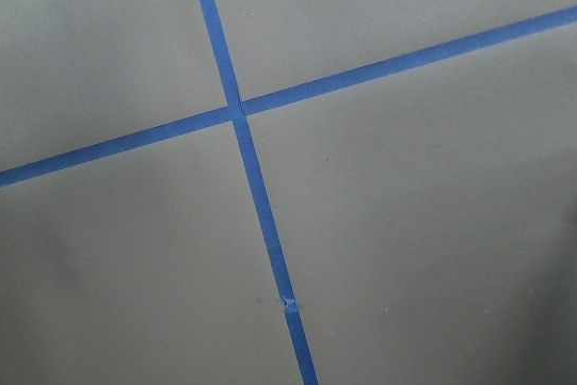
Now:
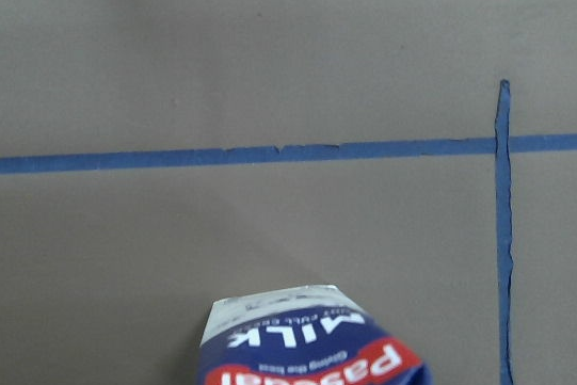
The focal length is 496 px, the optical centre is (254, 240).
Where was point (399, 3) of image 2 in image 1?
out of view
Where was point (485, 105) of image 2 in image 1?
out of view
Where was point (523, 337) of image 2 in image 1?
out of view
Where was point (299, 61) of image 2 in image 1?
out of view
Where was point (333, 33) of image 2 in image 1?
out of view
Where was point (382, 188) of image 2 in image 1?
out of view
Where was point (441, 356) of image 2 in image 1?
out of view
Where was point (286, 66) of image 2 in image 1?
out of view
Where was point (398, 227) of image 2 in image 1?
out of view
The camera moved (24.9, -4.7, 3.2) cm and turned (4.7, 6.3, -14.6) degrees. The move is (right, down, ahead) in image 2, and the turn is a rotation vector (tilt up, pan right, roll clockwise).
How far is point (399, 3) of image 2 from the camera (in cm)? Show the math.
Match in image 1: out of view, so can't triangulate
Estimated depth ≈ 31.3 cm
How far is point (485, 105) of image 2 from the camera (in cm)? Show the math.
Match in image 1: out of view, so can't triangulate
Estimated depth ≈ 31.5 cm
